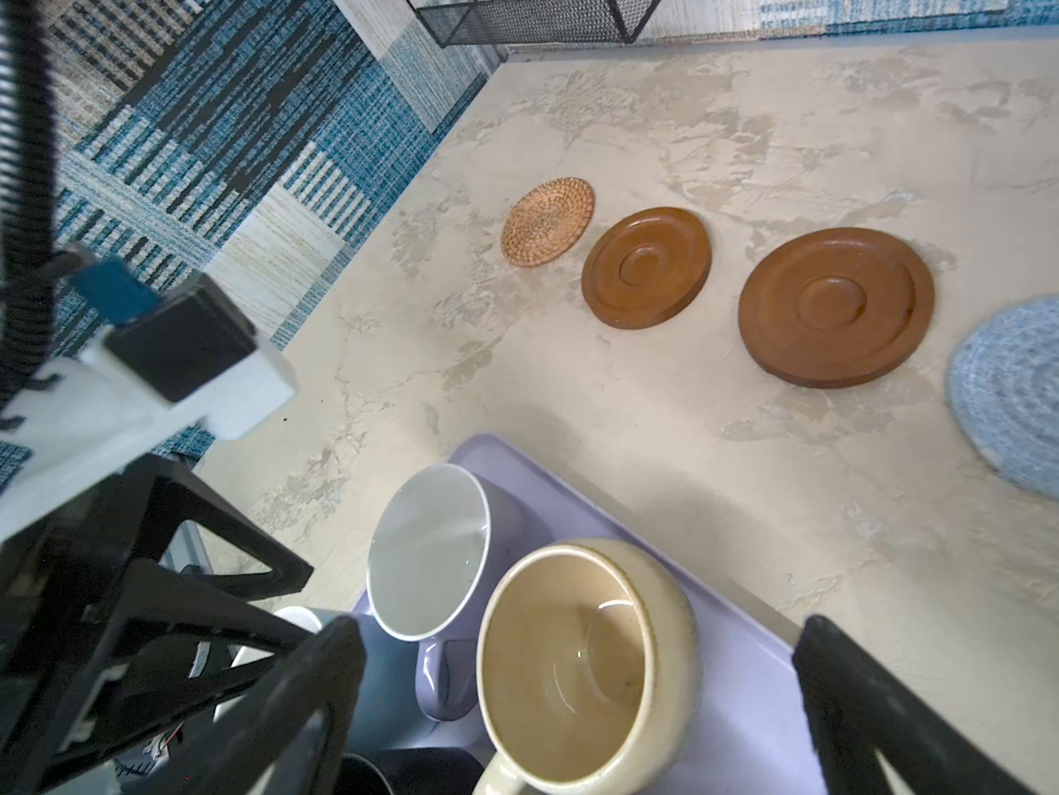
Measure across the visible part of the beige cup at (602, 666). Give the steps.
Real span ≈ 10.0 cm
Endpoints: (477, 666), (700, 666)
Apparent span = 700 - 477 = 223 px
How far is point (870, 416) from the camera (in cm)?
25.9
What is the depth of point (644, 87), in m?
0.49
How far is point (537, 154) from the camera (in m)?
0.53
